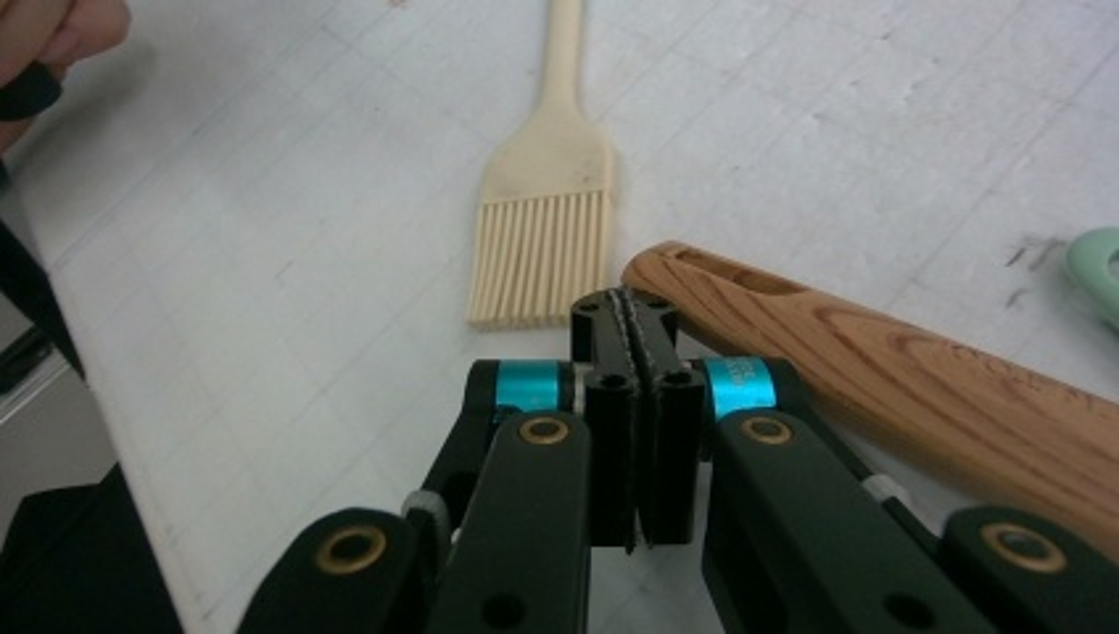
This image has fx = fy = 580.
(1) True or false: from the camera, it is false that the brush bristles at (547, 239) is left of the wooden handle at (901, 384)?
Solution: false
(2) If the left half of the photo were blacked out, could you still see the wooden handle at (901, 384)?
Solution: yes
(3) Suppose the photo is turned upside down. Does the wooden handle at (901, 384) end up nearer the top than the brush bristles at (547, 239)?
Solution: yes
